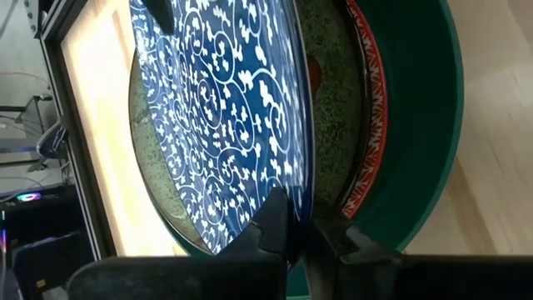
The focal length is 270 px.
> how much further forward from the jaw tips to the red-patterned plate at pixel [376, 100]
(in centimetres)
About 4.4 cm
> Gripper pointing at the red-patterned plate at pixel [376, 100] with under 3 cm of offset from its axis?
No
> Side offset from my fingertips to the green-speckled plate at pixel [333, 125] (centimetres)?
Right by 2.6 cm
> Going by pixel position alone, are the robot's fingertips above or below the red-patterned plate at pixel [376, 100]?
Below
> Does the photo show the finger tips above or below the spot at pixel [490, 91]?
Below
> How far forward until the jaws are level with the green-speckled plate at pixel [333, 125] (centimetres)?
About 5.3 cm
